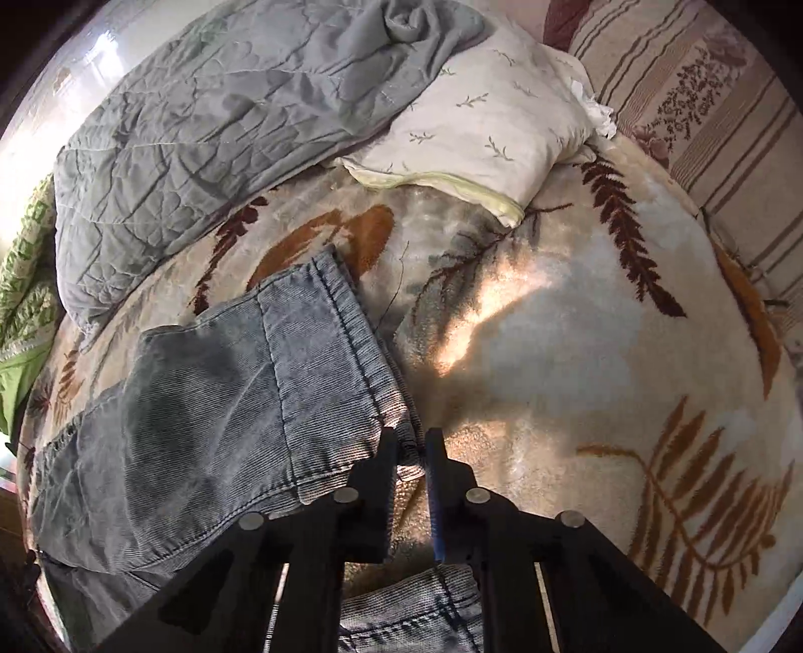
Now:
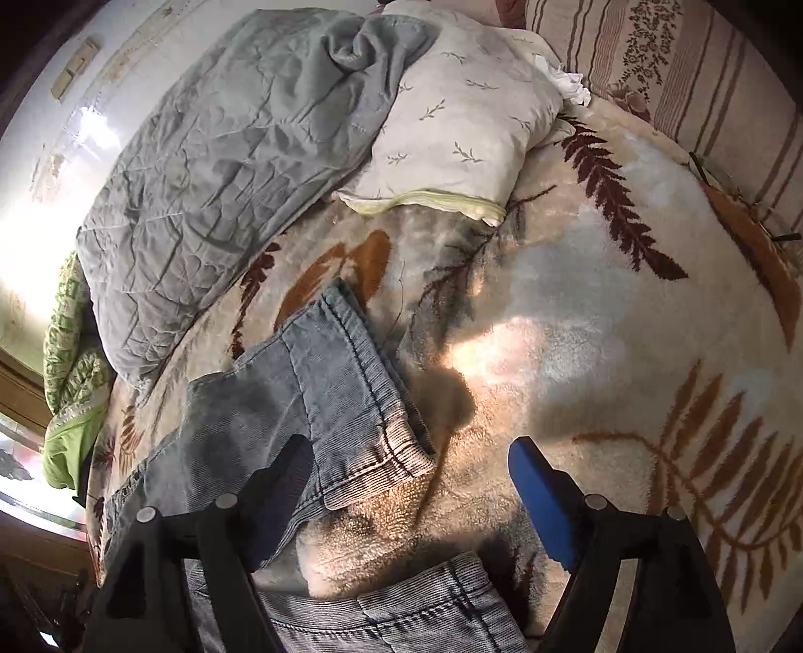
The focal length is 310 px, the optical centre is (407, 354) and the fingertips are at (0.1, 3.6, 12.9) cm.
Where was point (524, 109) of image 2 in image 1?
[563, 125]
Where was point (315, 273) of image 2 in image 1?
[304, 236]
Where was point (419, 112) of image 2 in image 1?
[458, 99]
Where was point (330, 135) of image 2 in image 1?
[357, 97]
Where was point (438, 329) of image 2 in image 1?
[442, 318]
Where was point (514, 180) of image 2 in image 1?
[538, 188]
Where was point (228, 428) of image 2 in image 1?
[180, 390]
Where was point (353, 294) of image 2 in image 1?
[345, 265]
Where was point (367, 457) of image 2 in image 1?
[357, 451]
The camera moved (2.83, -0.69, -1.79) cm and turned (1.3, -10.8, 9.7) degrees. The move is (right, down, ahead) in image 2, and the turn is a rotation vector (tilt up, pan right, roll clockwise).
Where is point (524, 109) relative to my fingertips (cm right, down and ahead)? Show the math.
In image 1: (563, 125)
Lens distortion: large, but it has little effect on this depth
Without the rotation = (563, 125) rotated by (-1.3, 10.8, -9.7) degrees = (594, 81)
Shift in x = 594 − 524 = 70 px
Pixels from centre = 594 − 407 = 187 px
Depth = (focal length × move right − pixels from centre × move ahead) / shift = (310 × 2.83 − 187 × (-1.79)) / 70 = (877.3 − (-334.73)) / 70 = 1212.03 / 70 = 17.3 cm
Right of the camera ≈ 9.3 cm
Down from the camera ≈ -19.4 cm
From the fingertips = (right, down, depth) − fingertips = (9.3, -19.4, 17.3) − (0.1, 3.6, 12.9) = (9.2, -23.0, 4.4) cm
Would closing now pinch that exact spot? no
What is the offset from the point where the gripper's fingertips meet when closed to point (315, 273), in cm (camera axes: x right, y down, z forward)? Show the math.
In image 1: (304, 236)
Lens distortion: too large to triangulate
Depth by eye ≈ 26.9 cm
Right of the camera ≈ -8.4 cm
Down from the camera ≈ -7.5 cm
From the fingertips = (right, down, depth) − fingertips = (-8.4, -7.5, 26.9) − (0.1, 3.6, 12.9) = (-8.5, -11.1, 14.0) cm
Would closing now pinch that exact spot? no
